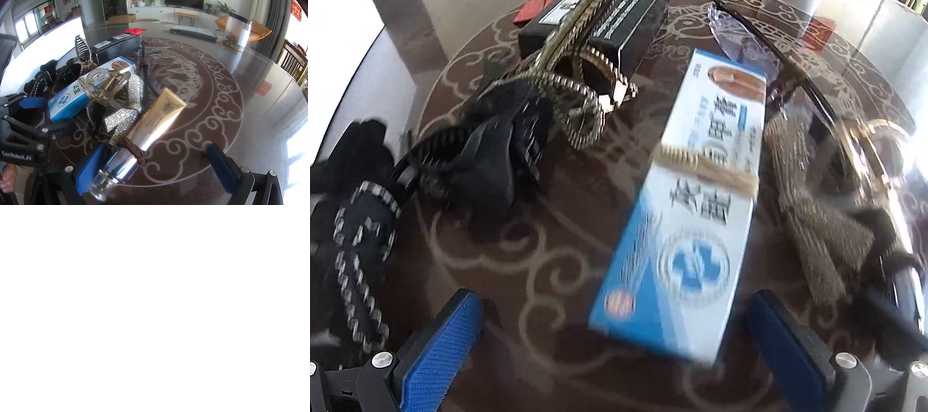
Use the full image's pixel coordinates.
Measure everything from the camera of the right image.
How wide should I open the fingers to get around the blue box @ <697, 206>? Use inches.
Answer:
About 1.6 in across.
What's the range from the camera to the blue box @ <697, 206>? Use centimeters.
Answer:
That's 10.4 cm.
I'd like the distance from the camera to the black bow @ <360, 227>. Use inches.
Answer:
3.7 in, roughly.
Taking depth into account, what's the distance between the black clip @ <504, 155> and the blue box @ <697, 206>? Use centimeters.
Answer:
roughly 7.1 cm
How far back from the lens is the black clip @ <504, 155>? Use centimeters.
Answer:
Its depth is about 10.8 cm.
